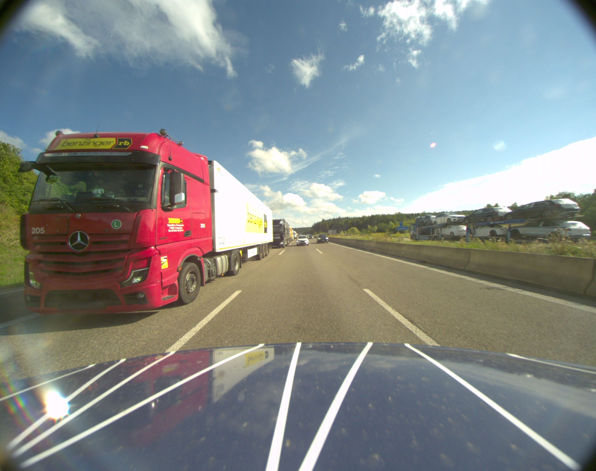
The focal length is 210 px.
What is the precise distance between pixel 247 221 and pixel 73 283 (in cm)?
699

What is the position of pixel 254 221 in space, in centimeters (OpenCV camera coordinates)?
(-245, -78, 1186)

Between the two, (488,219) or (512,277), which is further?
(488,219)

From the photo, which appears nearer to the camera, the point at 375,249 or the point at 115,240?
the point at 115,240

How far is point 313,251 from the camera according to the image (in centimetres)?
2081

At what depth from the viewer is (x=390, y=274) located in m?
8.56

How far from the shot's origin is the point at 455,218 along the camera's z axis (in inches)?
975

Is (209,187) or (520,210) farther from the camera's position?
(520,210)

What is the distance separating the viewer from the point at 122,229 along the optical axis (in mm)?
3683

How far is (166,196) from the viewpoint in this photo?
491 centimetres

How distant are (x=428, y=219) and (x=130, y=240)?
3371 cm

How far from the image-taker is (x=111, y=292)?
3.65 m

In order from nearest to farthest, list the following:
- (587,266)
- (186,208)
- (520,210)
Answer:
(587,266) < (186,208) < (520,210)

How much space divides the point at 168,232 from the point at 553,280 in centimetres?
954

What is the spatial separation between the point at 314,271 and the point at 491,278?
6376 millimetres

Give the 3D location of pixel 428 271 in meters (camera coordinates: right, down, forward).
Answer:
(5.56, 1.52, 8.86)

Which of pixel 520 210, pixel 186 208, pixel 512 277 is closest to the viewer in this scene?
pixel 186 208

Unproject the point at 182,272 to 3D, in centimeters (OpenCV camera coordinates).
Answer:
(-267, 85, 489)

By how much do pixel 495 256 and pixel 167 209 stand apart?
996cm

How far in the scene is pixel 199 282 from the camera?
563cm

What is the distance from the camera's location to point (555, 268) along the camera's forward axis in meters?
5.47

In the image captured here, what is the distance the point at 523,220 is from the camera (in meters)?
17.0

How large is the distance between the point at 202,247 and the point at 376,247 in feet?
52.9
